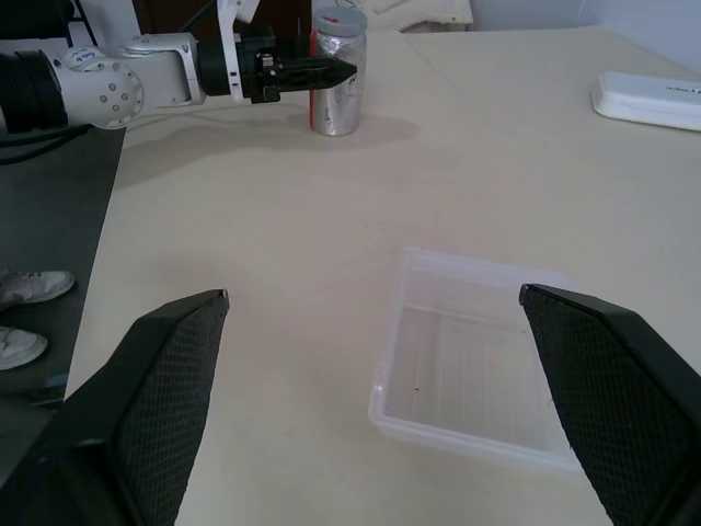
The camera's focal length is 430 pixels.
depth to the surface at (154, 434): 2.5 in.
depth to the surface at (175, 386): 2.8 in.
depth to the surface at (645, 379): 2.5 in.
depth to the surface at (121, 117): 14.6 in.
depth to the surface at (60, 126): 13.5 in.
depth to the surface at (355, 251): 13.2 in.
